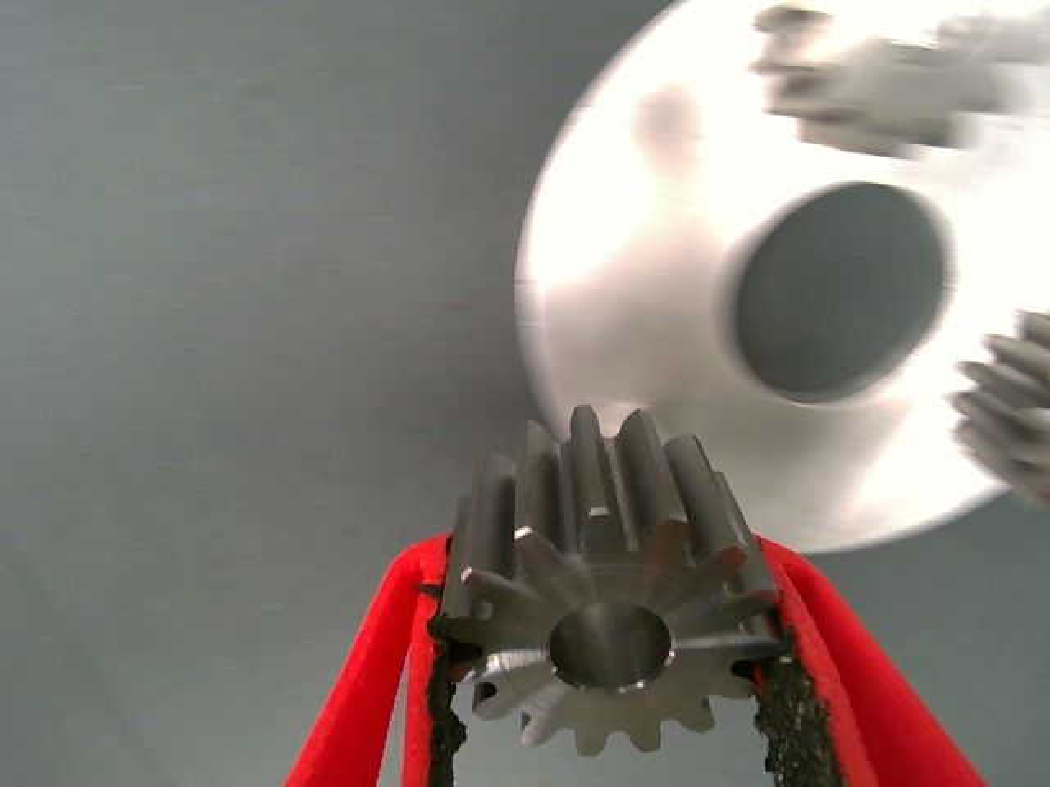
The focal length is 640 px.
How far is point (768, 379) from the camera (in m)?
0.155
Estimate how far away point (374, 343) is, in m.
0.152
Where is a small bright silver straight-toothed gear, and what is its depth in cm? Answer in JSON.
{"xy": [611, 591], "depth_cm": 7.4}
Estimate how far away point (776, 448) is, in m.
0.157
